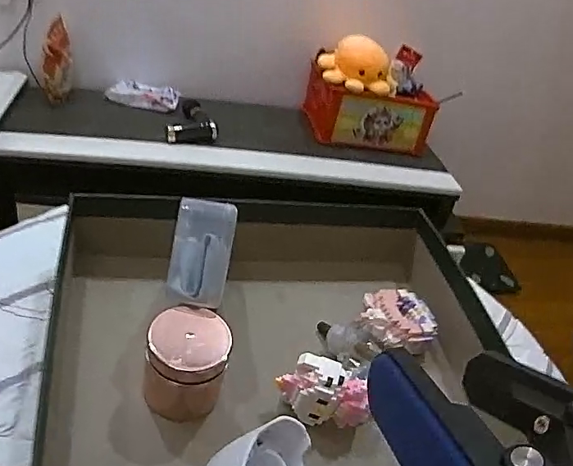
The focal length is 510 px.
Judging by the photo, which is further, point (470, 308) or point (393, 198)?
point (393, 198)

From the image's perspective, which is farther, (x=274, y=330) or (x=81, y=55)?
(x=81, y=55)

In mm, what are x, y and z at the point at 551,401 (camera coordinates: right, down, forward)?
(82, 49, 130)

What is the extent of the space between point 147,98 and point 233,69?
0.875 ft

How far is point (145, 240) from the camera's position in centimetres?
36.2

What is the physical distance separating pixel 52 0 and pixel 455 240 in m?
1.272

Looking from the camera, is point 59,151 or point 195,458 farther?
point 59,151

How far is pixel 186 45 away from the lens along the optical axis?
1294 millimetres

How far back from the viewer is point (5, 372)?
10.28 inches

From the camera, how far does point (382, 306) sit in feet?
1.160

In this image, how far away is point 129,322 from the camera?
1.051 feet

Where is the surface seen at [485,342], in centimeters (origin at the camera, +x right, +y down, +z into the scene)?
(14.1, 7.5, 32.6)

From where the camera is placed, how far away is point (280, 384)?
0.284m

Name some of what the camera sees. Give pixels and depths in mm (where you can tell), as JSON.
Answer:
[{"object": "tray", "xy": [56, 348]}, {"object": "pink jar", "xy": [188, 362], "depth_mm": 247}]

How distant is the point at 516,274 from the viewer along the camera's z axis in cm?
179.3

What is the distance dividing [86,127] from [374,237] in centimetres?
92.7

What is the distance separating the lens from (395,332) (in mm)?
340

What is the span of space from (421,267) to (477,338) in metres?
0.089
